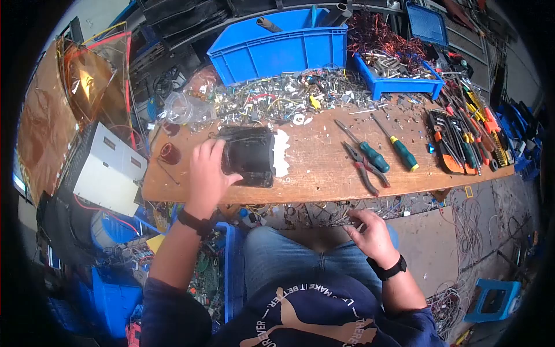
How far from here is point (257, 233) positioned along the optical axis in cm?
62.1

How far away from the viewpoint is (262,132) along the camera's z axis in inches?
14.28

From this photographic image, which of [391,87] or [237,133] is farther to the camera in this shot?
[391,87]

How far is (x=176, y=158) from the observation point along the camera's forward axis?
503mm

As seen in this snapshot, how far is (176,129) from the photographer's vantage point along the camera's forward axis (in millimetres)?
583

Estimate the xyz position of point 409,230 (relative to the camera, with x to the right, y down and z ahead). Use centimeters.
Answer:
(77.6, 36.0, 85.9)

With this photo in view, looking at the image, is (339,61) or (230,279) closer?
(339,61)

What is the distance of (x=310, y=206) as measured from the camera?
109.4 cm

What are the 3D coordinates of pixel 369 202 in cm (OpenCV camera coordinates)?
(53.9, 19.2, 102.1)

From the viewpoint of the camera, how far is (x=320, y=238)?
34.97 inches

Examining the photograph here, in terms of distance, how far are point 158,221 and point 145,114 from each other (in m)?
1.219

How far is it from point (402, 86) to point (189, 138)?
29.04 inches

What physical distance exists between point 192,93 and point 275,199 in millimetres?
551

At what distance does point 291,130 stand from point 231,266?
0.603 meters

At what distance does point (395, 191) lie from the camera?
0.363 meters

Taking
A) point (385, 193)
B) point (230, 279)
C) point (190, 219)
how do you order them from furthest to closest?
point (230, 279)
point (385, 193)
point (190, 219)

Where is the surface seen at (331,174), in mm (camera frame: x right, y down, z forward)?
(110, 4, 413)

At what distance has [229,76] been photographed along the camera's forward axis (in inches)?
22.16

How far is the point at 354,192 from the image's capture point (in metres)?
0.386

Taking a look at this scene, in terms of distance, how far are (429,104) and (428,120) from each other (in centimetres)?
9.6

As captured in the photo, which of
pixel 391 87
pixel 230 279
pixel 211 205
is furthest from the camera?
pixel 230 279

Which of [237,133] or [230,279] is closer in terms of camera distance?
[237,133]

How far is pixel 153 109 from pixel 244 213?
136.9 cm
